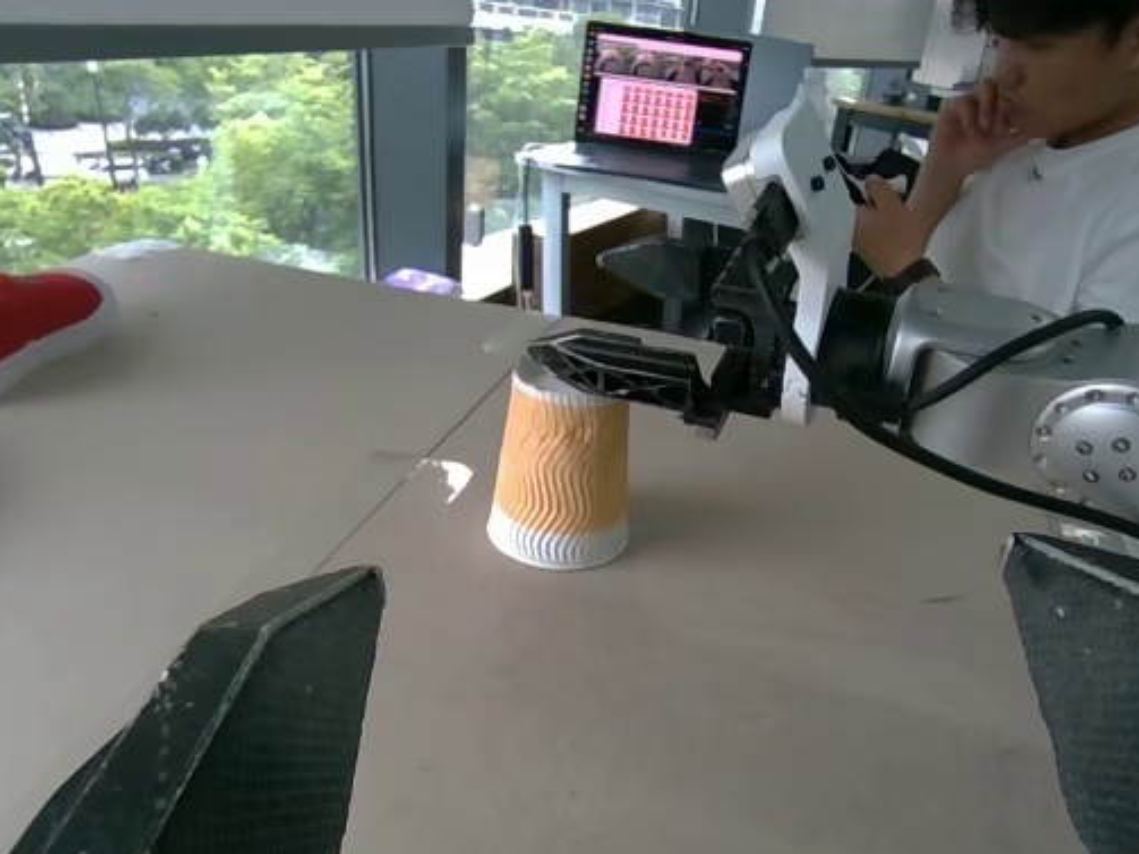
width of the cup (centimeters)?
5.9
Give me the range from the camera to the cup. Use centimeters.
40.0
